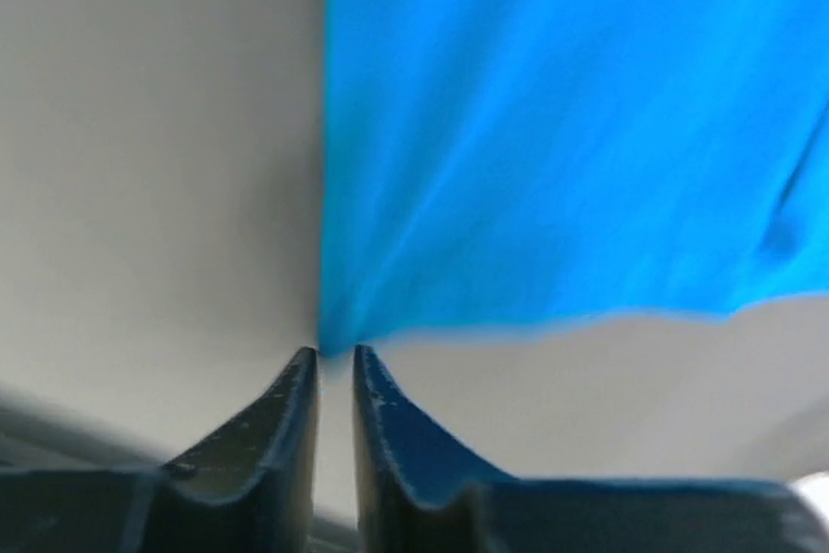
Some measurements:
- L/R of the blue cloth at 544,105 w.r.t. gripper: Right.
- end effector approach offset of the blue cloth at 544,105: 1.2 inches.
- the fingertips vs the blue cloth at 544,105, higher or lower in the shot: Lower.
